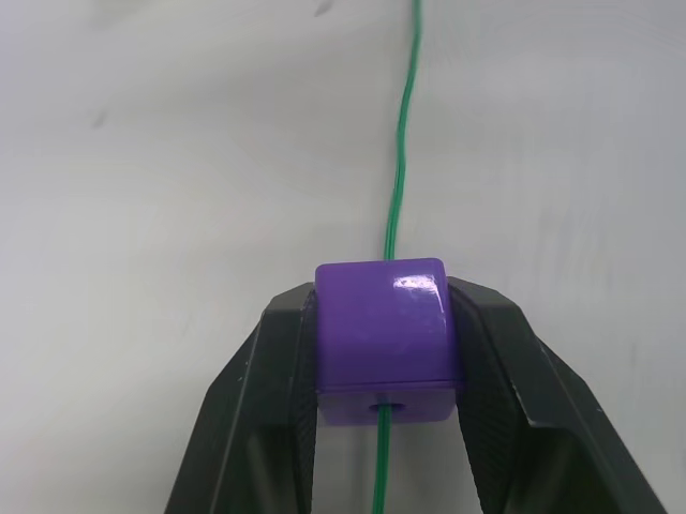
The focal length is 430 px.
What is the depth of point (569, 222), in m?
0.119
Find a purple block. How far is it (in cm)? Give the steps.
Pixel: (387, 347)
Opposite edges: (382, 261), (388, 402)
Size in pixels = √((388 - 382)² + (402 - 261)²) = 141 px
Physical size ≈ 2.8 cm
Depth = focal length × physical size / size in pixels = 430 × 2.8 / 141 = 8.5 cm
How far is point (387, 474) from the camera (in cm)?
9.5
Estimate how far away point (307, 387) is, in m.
0.072
